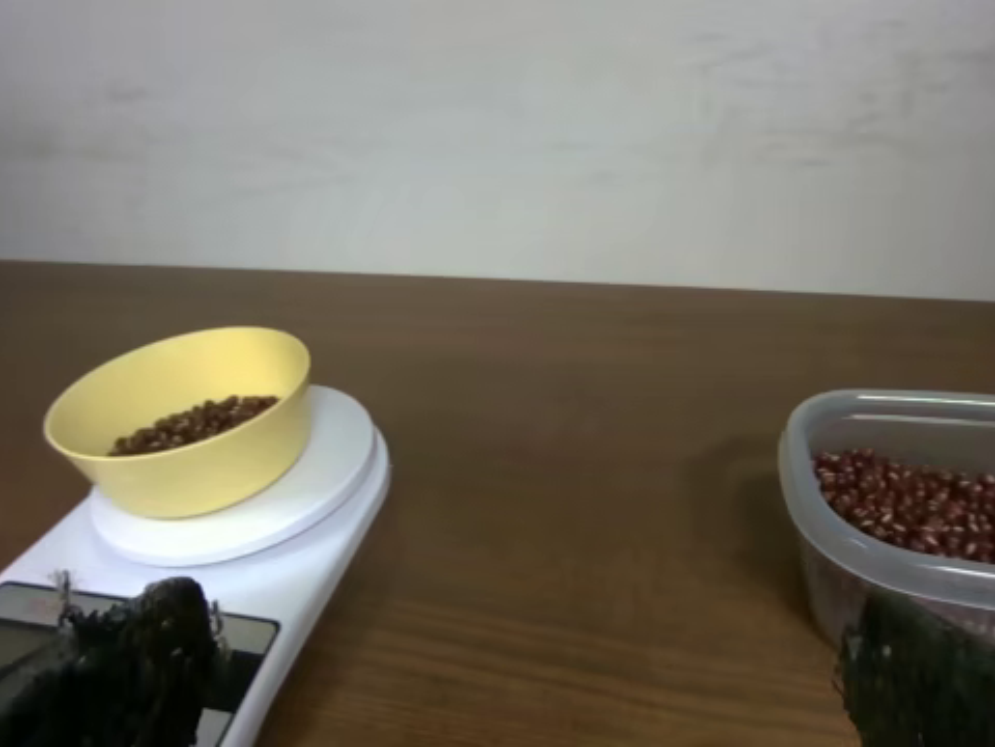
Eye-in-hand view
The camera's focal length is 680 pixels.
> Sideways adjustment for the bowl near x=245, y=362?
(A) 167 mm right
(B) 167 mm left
B
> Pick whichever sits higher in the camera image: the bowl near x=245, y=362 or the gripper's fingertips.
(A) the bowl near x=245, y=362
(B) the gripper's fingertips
A
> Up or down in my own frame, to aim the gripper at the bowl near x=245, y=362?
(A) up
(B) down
B
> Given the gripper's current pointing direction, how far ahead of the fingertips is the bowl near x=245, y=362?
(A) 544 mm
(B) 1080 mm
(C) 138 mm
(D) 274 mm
D
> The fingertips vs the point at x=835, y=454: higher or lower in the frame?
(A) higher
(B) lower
B
